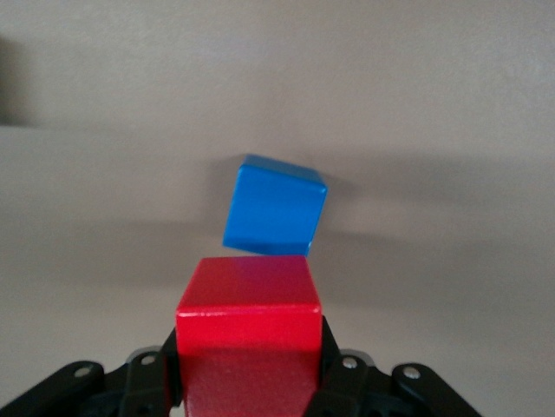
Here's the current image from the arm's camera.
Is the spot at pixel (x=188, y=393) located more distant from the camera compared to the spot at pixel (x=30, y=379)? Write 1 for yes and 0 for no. 0
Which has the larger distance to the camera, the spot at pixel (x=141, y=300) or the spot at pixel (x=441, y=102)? the spot at pixel (x=141, y=300)
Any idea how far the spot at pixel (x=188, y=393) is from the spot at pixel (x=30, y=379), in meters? 0.257m
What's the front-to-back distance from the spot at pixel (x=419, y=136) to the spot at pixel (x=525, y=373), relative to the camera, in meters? 0.058m
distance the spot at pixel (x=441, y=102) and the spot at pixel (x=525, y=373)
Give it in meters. 0.240m
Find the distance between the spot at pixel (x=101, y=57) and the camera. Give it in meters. 0.211m
